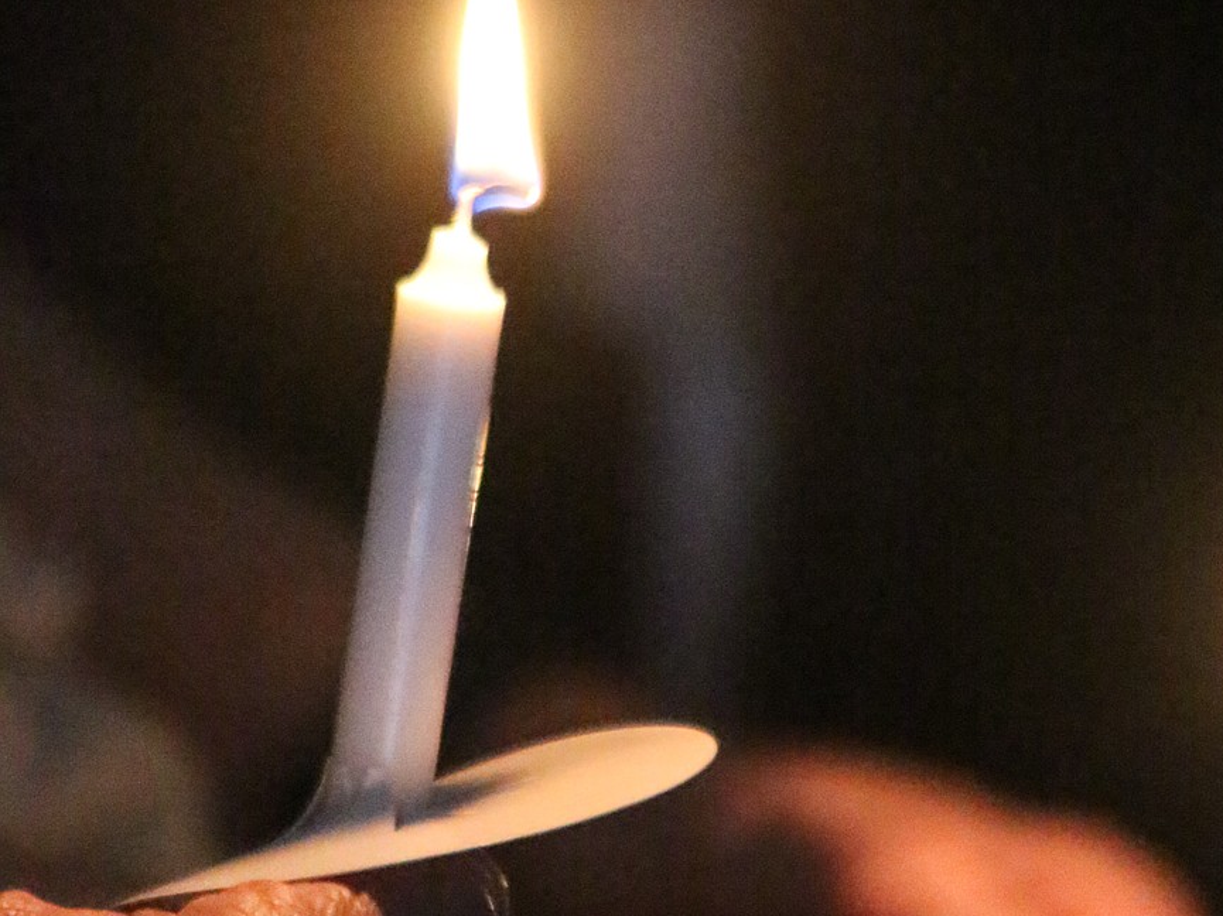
[request] How long is the white wax catcher disc at column 477, row 807 please?
[reply] Approx. 69mm
[request] In this picture, how far from the camera is the white wax catcher disc at column 477, row 807?
[reply] Approx. 416mm
[request] Estimate the distance between the camera and the lit white candle at column 437, row 431.
[reply] Approx. 433mm
[request] how far away is the candle flame at column 494, row 91 from the camera in this shot
[reply] Approx. 478mm
